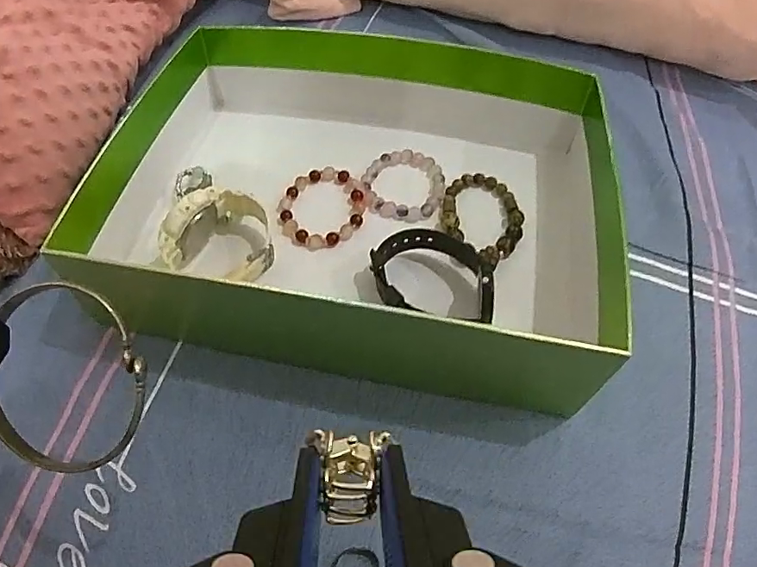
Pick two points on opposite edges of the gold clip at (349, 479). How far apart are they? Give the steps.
Real span ≈ 2.1 cm
Edge pixels: (348, 524), (350, 436)
Apparent span = sqrt((350 - 348)^2 + (524 - 436)^2) = 88 px
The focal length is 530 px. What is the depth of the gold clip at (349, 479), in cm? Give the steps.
Distance from the camera = focal length * real span / apparent span = 530 * 2.1 / 88 = 12.6 cm
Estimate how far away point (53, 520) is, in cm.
23.4
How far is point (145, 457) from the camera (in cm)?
25.2
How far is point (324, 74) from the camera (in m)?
0.337
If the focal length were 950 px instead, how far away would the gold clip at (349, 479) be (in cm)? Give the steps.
Distance from the camera = focal length * real span / apparent span = 950 * 2.1 / 88 = 22.7 cm
